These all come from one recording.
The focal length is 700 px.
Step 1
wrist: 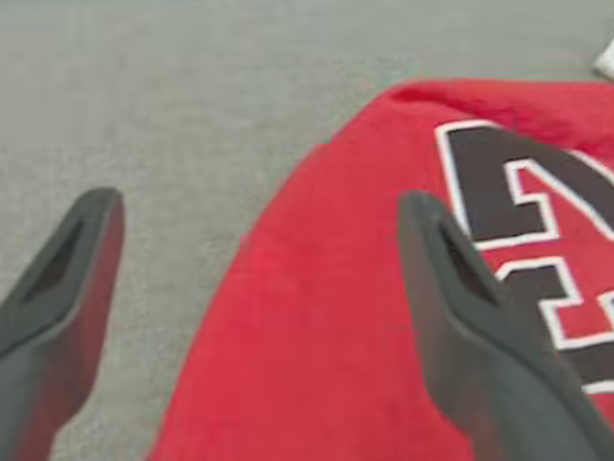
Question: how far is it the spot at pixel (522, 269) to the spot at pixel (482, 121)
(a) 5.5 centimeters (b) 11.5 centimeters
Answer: a

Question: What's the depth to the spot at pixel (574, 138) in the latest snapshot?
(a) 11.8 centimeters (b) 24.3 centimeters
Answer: b

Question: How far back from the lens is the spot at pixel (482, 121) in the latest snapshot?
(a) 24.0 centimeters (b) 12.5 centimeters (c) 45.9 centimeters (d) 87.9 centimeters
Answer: a

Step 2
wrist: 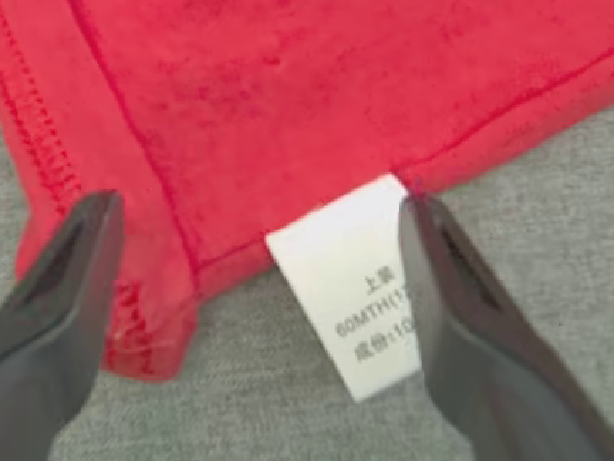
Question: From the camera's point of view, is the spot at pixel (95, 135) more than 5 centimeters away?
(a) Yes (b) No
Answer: a

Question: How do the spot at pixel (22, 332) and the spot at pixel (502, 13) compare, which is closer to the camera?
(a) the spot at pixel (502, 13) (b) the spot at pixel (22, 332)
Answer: b

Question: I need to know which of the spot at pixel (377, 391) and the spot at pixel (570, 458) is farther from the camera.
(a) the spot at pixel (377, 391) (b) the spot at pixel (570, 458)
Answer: a

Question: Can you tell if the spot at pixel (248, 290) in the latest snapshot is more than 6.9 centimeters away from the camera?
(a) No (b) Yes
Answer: b

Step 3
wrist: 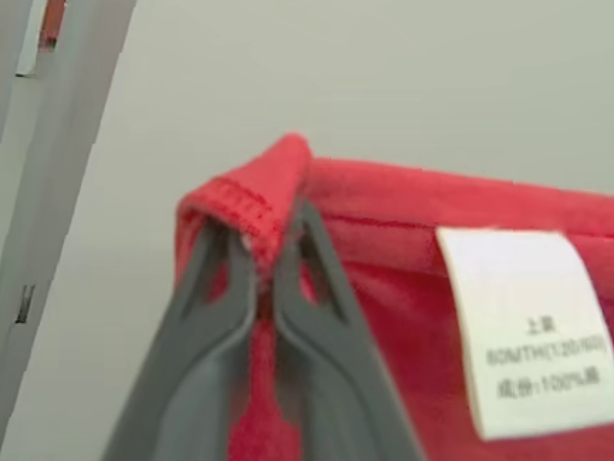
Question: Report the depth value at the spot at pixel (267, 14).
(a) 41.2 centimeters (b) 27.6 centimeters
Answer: a

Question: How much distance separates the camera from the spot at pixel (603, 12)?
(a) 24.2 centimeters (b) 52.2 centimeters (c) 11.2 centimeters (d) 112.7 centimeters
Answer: b

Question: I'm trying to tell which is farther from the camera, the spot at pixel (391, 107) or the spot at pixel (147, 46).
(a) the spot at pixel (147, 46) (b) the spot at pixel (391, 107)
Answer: b

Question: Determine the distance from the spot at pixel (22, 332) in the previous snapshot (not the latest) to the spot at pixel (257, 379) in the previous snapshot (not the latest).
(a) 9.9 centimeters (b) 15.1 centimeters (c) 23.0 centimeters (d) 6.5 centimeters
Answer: d

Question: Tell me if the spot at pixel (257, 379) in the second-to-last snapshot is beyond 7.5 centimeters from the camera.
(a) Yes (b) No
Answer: a

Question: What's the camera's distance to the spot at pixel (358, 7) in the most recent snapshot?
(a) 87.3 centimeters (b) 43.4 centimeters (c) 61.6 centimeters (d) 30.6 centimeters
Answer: b

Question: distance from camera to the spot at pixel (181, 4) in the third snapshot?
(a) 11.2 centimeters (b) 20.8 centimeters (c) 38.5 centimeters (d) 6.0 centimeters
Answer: c

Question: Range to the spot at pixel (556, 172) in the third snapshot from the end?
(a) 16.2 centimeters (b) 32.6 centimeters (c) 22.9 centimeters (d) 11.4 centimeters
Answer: c

